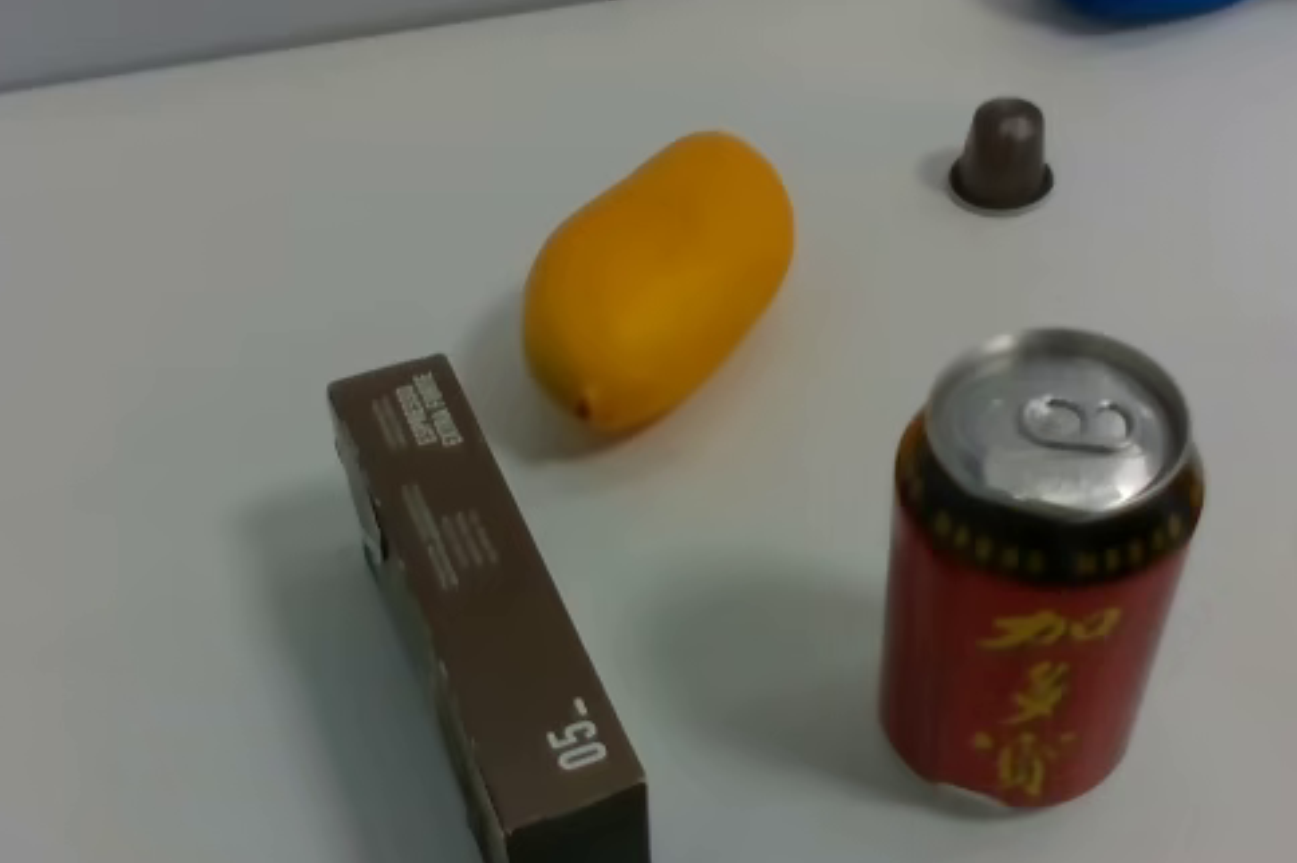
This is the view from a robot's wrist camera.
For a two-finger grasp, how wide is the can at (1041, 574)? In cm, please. 6.4 centimetres
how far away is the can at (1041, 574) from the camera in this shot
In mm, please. 339 millimetres
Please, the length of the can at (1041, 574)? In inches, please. 4.7 inches
